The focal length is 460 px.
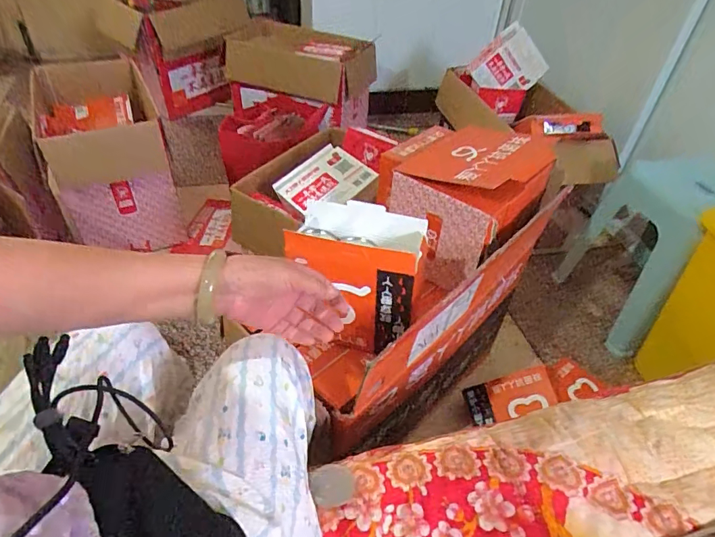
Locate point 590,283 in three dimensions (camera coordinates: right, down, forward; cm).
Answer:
(78.9, 4.9, 156.8)

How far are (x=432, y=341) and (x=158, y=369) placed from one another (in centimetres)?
41.8

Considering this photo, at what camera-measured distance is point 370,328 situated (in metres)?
0.747

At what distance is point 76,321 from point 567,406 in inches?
24.72

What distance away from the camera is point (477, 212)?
78.2 cm

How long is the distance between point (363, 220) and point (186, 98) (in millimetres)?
1350

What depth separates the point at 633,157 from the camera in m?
1.651

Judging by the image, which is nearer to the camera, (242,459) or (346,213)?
(242,459)

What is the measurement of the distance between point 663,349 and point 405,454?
98.4 centimetres

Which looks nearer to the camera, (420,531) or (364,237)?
(420,531)

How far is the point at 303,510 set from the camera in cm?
48.8

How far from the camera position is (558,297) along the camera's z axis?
1503mm

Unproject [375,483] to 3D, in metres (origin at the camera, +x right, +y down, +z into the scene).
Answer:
(0.021, 0.258, 0.556)

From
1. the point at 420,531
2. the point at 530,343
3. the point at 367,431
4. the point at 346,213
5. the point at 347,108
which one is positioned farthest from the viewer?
the point at 347,108

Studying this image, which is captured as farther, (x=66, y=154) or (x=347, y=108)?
(x=347, y=108)

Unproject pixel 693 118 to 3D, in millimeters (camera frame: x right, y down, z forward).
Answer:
(1107, -494, 1531)

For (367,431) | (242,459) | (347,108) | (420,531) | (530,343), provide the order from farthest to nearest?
(347,108)
(530,343)
(367,431)
(420,531)
(242,459)

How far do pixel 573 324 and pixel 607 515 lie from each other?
0.923 m

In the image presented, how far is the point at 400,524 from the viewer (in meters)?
0.533

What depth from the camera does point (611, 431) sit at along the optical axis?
2.064ft

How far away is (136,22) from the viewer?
4.632 feet

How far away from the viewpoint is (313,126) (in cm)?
155.4

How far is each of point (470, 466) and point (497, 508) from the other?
54mm
